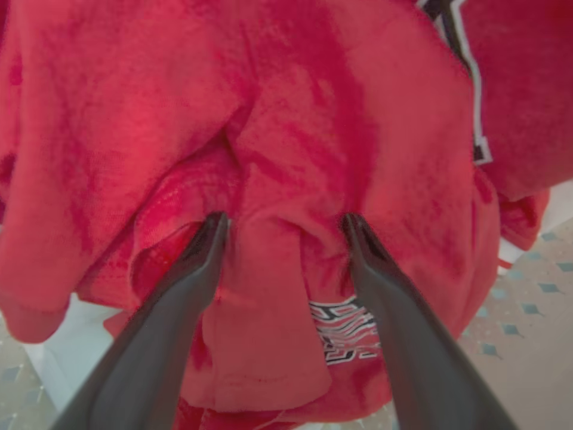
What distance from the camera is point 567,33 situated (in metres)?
0.069

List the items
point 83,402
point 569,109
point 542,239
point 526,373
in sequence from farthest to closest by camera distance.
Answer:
point 542,239 > point 526,373 > point 569,109 > point 83,402

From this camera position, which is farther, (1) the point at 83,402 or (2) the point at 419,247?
(2) the point at 419,247

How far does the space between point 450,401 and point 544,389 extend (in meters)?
0.085

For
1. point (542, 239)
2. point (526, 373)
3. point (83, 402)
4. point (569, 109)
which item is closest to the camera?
point (83, 402)

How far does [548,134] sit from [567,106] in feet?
0.035

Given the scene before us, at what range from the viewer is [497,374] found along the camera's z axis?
11.9 centimetres

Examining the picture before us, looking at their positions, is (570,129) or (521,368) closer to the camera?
(570,129)

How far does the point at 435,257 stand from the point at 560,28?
0.235ft

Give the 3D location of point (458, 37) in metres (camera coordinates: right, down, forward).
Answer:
(0.053, -0.055, 0.087)

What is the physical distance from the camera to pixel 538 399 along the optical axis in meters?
0.104

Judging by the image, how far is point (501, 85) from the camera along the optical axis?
0.292 ft

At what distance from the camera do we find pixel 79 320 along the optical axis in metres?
0.125

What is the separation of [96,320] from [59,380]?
0.027m

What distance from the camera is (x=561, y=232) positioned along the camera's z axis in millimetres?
140

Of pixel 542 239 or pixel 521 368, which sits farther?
pixel 542 239

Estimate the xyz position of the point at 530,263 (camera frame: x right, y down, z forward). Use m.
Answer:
(0.120, 0.024, 0.143)

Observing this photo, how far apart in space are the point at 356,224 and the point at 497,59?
6.5cm

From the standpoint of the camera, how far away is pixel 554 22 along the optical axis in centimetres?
6.9

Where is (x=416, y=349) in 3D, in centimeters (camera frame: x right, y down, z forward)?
(2.9, 3.0, 6.6)

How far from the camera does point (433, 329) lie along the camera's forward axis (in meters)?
0.066

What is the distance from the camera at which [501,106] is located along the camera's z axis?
9.3 centimetres
